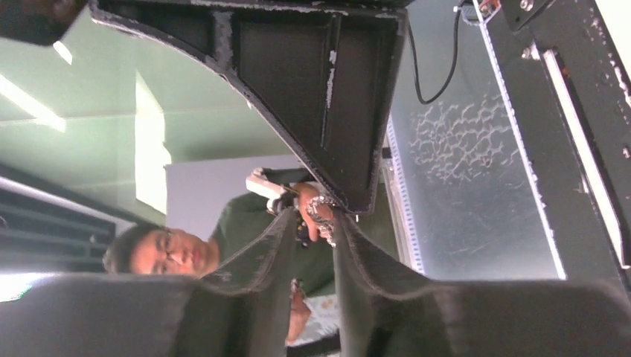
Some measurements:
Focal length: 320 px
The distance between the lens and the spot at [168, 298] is 33 millimetres.
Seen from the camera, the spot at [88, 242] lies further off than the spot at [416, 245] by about 1756 millimetres.
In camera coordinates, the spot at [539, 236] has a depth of 381 millimetres.
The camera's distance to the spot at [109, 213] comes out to 2314 millimetres.
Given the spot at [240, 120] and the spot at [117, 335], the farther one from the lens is the spot at [240, 120].
